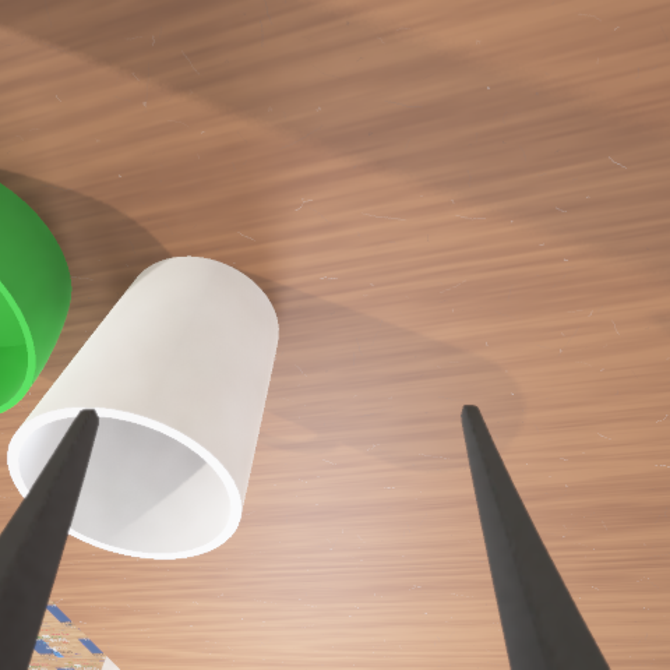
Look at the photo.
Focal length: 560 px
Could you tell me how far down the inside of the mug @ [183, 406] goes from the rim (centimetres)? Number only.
11.5
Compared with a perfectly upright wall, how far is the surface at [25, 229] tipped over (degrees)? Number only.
11
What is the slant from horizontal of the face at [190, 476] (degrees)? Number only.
88
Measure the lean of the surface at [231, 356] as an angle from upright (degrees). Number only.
2
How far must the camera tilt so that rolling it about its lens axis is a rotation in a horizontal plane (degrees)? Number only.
37
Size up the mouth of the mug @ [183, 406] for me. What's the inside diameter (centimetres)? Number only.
8.8
